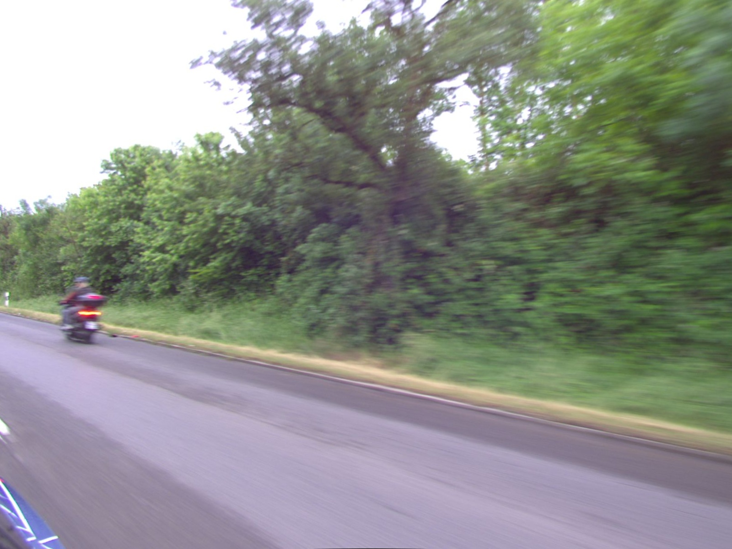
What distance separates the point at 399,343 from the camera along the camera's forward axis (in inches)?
431

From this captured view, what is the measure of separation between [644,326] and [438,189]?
16.0 feet

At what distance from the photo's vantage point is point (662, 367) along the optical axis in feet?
25.1

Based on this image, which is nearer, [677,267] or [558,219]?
[677,267]

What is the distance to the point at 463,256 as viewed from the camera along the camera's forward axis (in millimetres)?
10765

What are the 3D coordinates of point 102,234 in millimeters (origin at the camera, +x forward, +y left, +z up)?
(25910, 14843, 2158)

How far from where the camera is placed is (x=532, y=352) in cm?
885

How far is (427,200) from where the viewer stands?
11.4 metres

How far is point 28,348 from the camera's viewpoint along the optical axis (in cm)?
1108

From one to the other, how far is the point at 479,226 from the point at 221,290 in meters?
11.6

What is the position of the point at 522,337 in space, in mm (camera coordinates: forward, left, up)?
(9732, -3345, -1314)

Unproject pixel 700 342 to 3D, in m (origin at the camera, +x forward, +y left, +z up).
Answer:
(7.05, -5.22, -1.04)

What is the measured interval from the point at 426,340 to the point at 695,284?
4.92 m

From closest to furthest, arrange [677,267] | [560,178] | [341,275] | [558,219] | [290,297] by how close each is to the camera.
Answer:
[677,267]
[558,219]
[560,178]
[341,275]
[290,297]

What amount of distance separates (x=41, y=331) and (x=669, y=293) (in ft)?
60.5

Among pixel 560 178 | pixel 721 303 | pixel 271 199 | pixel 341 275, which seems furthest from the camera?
pixel 271 199

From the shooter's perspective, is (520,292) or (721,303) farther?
(520,292)

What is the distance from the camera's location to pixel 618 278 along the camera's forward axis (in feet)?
27.8

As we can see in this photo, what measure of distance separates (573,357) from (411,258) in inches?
168

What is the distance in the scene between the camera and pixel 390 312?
11.2 metres

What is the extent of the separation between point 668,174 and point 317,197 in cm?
975

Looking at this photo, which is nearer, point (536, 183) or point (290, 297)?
point (536, 183)

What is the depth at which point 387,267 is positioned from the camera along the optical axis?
40.6 ft
